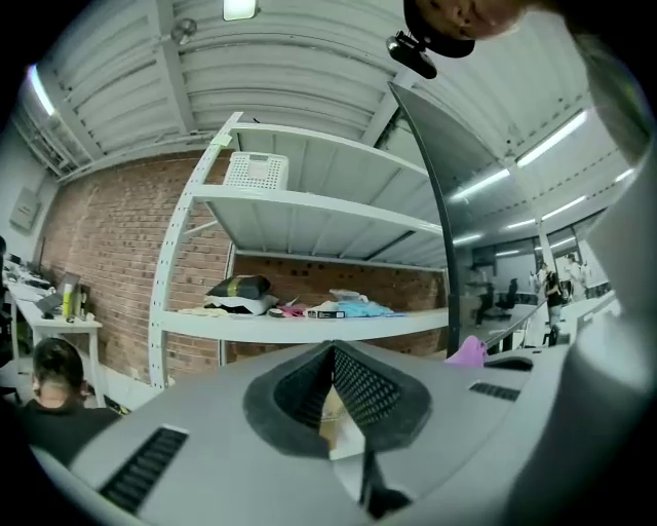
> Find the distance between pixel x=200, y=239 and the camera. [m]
The depth is 0.951 m.
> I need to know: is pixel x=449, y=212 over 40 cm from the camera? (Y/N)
N.
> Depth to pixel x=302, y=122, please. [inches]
The depth is 51.3 in.
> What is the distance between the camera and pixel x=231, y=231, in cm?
73.9 cm from the camera.
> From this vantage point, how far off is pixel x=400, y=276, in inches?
About 53.0 in.
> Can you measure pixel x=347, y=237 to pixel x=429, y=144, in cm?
roughly 62.1 cm
